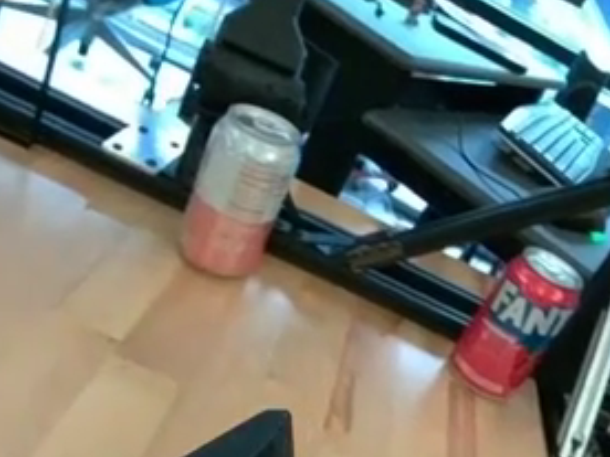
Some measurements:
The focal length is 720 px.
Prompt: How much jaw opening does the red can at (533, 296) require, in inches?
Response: 2.4 inches

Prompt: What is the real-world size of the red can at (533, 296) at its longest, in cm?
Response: 12.8 centimeters

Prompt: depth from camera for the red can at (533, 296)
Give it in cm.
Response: 55.6 centimeters

